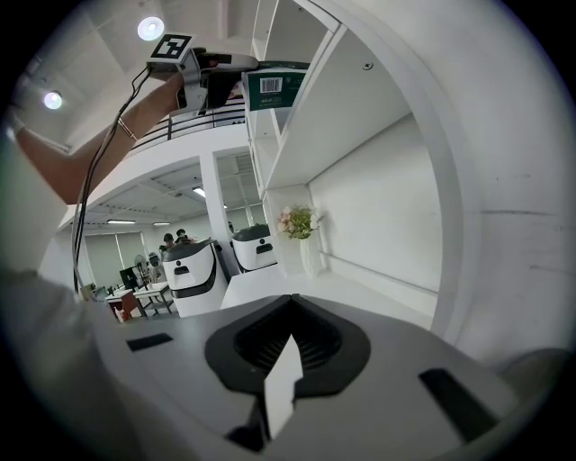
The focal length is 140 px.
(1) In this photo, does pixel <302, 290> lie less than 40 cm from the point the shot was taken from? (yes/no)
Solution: No.
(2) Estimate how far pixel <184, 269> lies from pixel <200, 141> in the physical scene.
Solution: approx 191.9 cm
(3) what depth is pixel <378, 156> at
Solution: About 31.4 cm.
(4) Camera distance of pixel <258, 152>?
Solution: The depth is 67.8 cm.
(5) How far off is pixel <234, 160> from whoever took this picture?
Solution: Pixel <234, 160> sits about 235.7 cm away.
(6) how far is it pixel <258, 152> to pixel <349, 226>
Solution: I'd say 60.4 cm.
